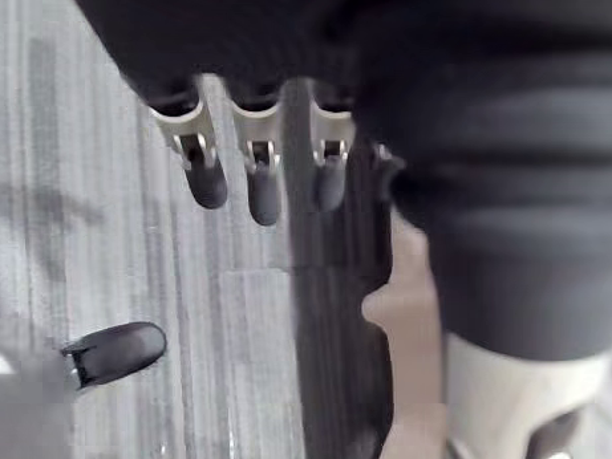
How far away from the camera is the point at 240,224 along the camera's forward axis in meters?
0.690

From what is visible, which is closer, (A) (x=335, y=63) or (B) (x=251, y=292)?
(A) (x=335, y=63)

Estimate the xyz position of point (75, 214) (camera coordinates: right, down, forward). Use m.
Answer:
(-0.324, -0.020, 0.571)

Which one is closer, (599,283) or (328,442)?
(599,283)

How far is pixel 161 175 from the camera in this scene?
64.2 cm

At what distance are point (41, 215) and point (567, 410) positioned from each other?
634 mm

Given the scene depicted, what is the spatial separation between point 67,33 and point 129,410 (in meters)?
0.551

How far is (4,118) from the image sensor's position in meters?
0.552

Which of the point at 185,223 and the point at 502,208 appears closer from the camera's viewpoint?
the point at 502,208

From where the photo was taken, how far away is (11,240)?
0.528m

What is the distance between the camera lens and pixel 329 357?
2.275 feet

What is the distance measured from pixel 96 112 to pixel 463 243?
2.182 ft

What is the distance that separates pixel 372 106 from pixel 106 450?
640 millimetres

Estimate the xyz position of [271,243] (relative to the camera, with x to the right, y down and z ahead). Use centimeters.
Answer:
(-5.9, 2.5, 69.4)

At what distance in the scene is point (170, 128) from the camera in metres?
0.135

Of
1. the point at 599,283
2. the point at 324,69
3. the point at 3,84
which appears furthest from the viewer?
the point at 3,84

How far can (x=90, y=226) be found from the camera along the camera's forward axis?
0.578 meters

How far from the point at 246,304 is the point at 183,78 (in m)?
0.607

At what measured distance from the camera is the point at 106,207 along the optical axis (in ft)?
1.948

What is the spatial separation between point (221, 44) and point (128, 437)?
0.625m

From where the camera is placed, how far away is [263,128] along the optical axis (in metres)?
0.147

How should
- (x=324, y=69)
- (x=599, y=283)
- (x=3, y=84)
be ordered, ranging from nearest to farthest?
(x=599, y=283)
(x=324, y=69)
(x=3, y=84)

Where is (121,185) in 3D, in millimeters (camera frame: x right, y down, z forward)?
(-275, -65, 609)
